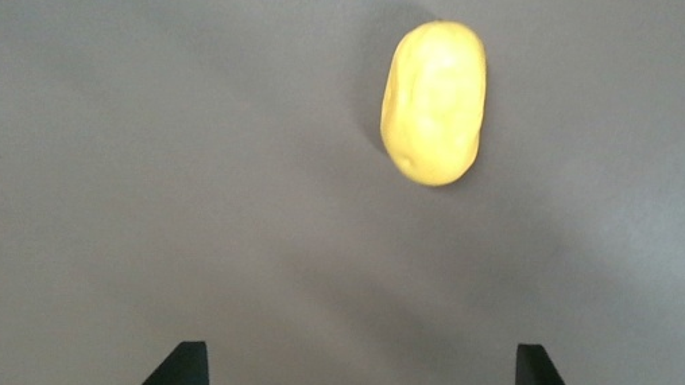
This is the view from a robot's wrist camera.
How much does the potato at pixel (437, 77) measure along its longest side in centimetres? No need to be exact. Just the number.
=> 9
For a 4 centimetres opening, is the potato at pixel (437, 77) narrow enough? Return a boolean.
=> false
